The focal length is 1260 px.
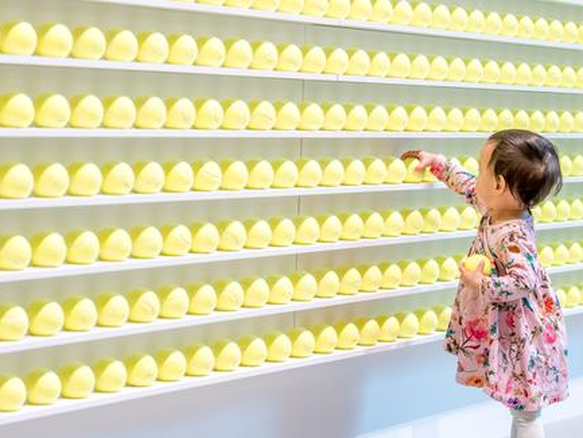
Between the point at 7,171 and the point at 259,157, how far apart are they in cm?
116

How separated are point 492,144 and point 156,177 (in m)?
1.36

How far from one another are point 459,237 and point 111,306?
191cm

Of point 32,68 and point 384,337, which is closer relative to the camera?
point 32,68

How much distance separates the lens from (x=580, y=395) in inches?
235

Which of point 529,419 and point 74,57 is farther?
point 529,419

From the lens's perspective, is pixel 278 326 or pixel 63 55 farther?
pixel 278 326

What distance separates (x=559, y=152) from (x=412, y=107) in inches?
46.6

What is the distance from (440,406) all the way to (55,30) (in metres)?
2.48

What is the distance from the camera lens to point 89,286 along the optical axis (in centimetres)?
392

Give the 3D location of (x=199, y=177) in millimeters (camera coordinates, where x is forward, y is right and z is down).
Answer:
(3998, -290, -132)

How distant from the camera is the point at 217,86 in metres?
4.22

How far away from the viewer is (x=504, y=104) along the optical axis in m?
5.38

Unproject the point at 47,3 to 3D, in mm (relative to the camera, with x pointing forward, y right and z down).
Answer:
(3687, -712, -629)

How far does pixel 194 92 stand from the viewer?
414cm

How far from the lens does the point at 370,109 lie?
15.2 feet

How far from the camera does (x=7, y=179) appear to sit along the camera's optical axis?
3455 mm

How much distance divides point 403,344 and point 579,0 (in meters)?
1.81

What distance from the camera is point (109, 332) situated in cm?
376

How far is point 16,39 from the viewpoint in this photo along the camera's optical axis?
3.42m

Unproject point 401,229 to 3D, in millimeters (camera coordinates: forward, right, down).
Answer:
(4780, 420, 41)
